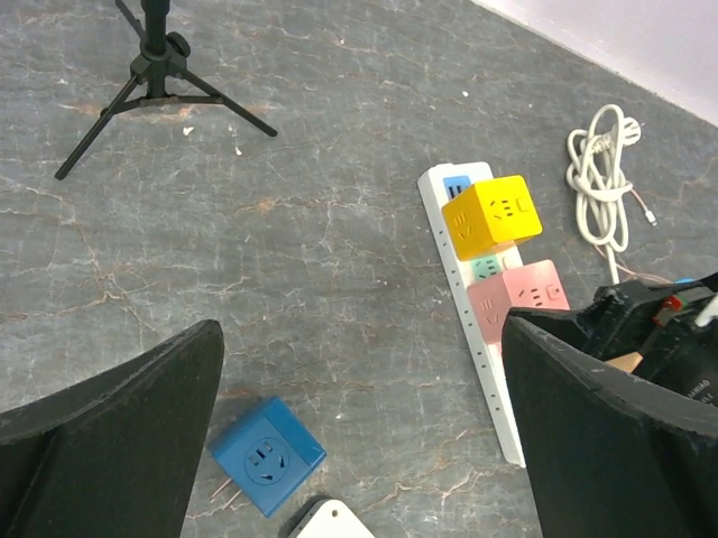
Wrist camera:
Operator: How much farther off is pixel 586,160 than the blue cube seen at 267,454?
1: 251 millimeters
2: 145 millimeters
3: 751 millimeters
4: 434 millimeters
Robot: 1
Operator: How far back from the lens is pixel 662,200?
1: 1278 millimeters
2: 2476 millimeters
3: 659 millimeters
4: 4796 millimeters
Robot: 3
Operator: Which one is closer to the lens, pixel 539,288 or pixel 570,485, in this image?
1: pixel 539,288
2: pixel 570,485
Robot: 2
Operator: what is distance of pixel 135,157 to the camera
1: 416 millimeters
2: 285 millimeters
Robot: 1
Operator: Work out how far pixel 710,207 is from the camera's viewpoint.
1: 1402 millimeters
2: 346 millimeters
3: 2821 millimeters
4: 696 millimeters
Robot: 4
